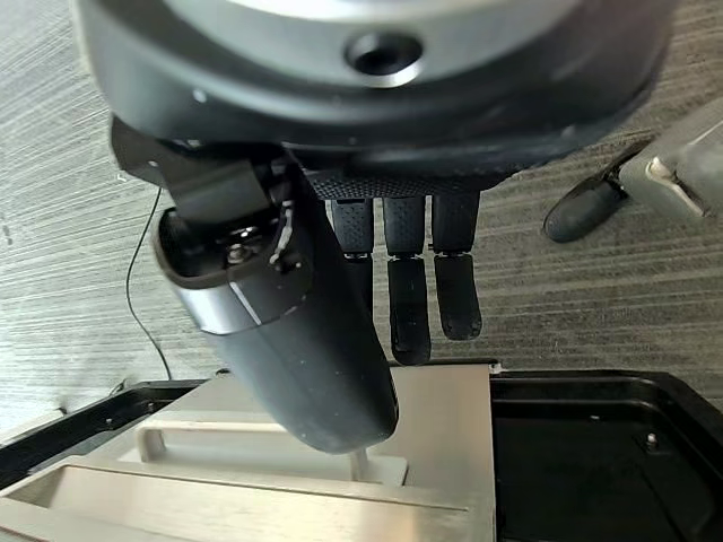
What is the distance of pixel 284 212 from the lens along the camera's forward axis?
2.56 inches

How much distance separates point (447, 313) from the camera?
0.143 metres

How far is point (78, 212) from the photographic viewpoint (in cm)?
102.5

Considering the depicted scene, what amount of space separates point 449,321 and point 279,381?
88mm

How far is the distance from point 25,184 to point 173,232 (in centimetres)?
150.6

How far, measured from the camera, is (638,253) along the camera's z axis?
0.558 m

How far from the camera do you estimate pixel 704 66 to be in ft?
1.625

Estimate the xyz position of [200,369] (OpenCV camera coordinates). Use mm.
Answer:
(-453, 244, 959)

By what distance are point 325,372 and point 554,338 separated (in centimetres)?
65.2

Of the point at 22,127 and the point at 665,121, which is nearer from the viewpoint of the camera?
the point at 665,121

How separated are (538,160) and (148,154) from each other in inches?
2.72

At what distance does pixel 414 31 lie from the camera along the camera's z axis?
0.041 metres

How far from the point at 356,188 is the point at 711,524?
0.241m

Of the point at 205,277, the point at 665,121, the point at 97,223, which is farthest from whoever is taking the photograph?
the point at 97,223

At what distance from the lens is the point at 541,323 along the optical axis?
0.621 m

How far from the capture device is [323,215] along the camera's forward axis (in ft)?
0.241

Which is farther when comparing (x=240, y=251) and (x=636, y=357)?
(x=636, y=357)

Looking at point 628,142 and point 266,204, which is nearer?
point 266,204

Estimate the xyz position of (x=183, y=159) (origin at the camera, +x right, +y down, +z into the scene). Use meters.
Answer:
(-0.031, -0.022, 0.060)

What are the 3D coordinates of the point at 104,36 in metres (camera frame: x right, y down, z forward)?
(-0.033, -0.032, 0.043)

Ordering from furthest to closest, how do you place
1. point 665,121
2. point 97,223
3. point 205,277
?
1. point 97,223
2. point 665,121
3. point 205,277

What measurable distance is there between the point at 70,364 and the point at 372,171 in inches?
60.39

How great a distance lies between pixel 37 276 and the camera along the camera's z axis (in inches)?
45.61
